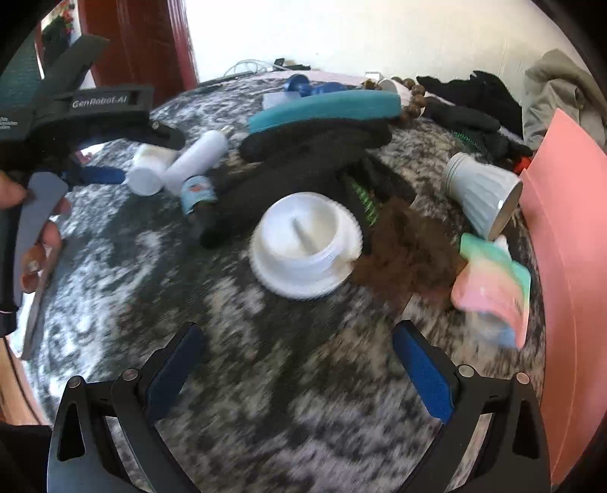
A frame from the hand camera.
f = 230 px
**From where this photo was taken, how far away is pixel (205, 120)? [cm] Leave out the unit.**
28.1

**What's the straight distance from pixel (318, 91) over to pixel (321, 181)? [cm] Leave out the unit.**
19.2

**Checking: how far is pixel (354, 216) from pixel (205, 120)? [cm] Leave out the unit.**
28.5

**Camera-to-pixel (321, 181) range? [cm] Leave out the unit.**
15.4

**Need to know the nearer one: pixel (318, 91) or pixel (280, 151).**
pixel (280, 151)

**is pixel (354, 216) nearer to camera compared to pixel (218, 439)
Write 1 for yes and 0 for no.**
0

